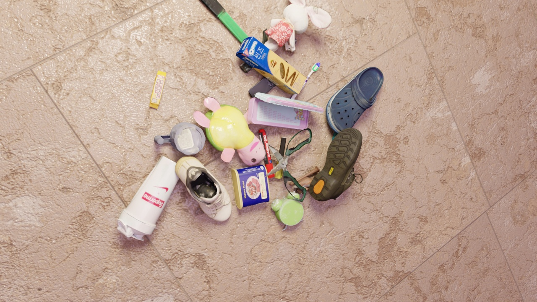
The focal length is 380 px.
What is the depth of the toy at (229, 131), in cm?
106.2
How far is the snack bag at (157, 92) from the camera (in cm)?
102.0
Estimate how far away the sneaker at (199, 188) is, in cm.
102.1
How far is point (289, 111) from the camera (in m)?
1.03
